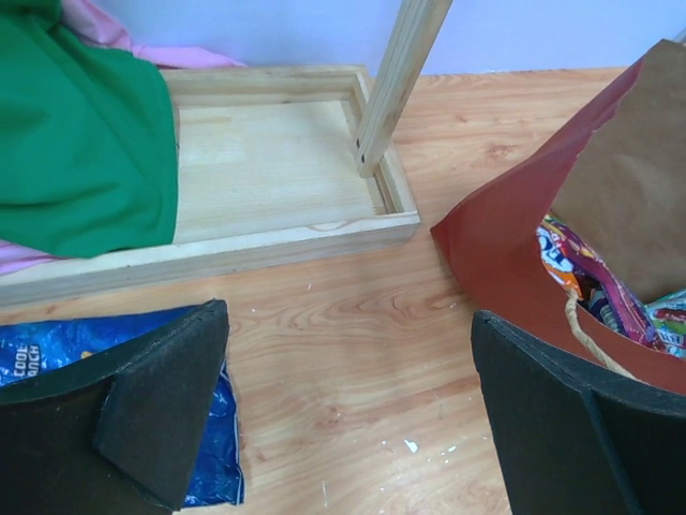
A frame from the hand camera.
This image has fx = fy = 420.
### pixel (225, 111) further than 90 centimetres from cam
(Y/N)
N.

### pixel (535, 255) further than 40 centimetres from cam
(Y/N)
N.

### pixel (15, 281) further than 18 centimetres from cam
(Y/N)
Y.

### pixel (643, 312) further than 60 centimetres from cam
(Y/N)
N.

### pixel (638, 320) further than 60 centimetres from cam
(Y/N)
N.

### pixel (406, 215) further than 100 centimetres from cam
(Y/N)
N.

